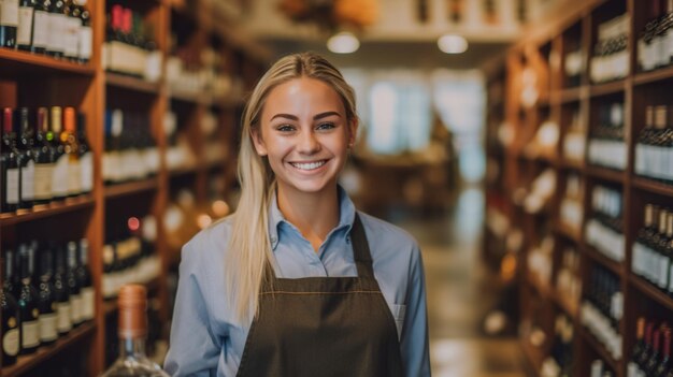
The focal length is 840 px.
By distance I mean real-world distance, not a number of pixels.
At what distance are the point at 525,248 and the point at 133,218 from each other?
3.38 m

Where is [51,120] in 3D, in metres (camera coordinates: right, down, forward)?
(-1.08, -0.26, 3.16)

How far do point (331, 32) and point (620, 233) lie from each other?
10.1 feet

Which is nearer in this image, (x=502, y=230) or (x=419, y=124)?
(x=502, y=230)

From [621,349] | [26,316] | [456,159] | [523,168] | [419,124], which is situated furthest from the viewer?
[419,124]

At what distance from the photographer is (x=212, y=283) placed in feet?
6.43

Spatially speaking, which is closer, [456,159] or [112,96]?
[112,96]

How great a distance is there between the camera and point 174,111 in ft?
19.2

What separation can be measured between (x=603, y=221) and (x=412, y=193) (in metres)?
11.6

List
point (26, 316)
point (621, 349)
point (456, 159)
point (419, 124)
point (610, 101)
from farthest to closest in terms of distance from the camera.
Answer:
point (419, 124), point (456, 159), point (610, 101), point (621, 349), point (26, 316)

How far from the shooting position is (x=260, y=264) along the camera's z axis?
6.37ft

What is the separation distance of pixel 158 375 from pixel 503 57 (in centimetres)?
718

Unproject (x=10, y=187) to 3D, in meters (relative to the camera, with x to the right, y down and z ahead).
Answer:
(-1.06, 0.00, 2.72)

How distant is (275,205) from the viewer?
6.77 ft

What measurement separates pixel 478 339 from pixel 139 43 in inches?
146

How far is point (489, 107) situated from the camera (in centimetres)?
989

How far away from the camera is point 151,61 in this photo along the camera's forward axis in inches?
173

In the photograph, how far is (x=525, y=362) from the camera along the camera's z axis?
19.3ft

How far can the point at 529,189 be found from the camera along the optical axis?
661 cm

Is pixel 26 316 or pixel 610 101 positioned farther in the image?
pixel 610 101

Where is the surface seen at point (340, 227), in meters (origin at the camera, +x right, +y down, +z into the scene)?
(0.01, 0.09, 2.05)

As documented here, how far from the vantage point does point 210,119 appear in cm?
638

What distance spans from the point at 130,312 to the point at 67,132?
195 centimetres
